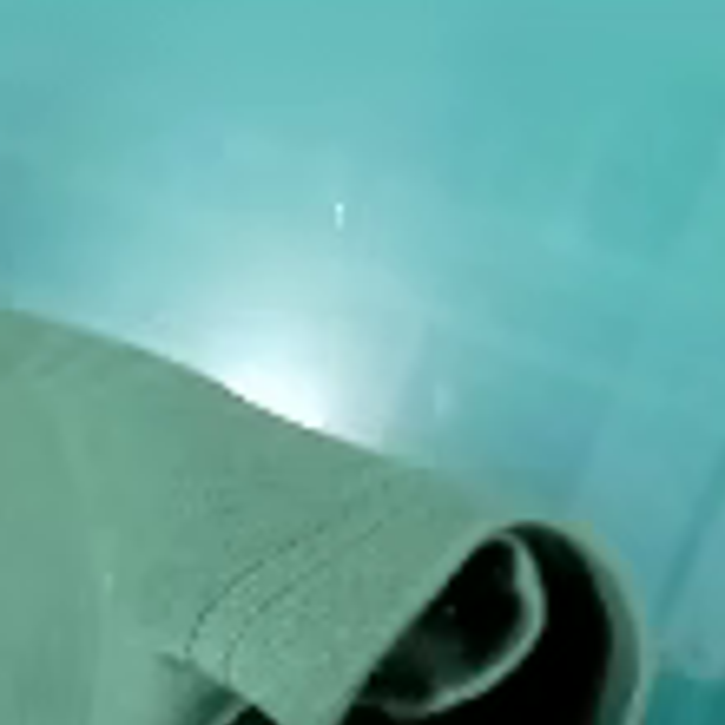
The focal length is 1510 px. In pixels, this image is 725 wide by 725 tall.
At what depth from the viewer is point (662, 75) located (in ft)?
1.50

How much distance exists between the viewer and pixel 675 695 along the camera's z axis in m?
0.42

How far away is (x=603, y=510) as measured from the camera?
43.3cm

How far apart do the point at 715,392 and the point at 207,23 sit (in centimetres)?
19.5

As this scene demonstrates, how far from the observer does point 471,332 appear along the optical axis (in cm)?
45.1

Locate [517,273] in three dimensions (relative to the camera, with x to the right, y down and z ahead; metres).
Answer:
(0.045, -0.026, 0.453)

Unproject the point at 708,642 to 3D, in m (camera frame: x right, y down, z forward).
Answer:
(0.095, 0.077, 0.418)

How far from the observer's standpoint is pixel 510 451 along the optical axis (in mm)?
441

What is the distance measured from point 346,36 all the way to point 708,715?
0.753 feet

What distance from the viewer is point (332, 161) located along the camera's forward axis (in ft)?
1.54

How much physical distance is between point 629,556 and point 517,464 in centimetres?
4.1

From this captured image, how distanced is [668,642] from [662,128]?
149 mm

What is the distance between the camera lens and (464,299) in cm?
45.3

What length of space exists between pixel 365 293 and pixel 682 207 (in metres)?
0.09

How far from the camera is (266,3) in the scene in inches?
19.11

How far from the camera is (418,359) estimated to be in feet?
1.48

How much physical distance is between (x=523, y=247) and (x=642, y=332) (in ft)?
0.14

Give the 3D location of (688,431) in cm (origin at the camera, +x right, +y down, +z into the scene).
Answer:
(9.1, 2.0, 43.4)
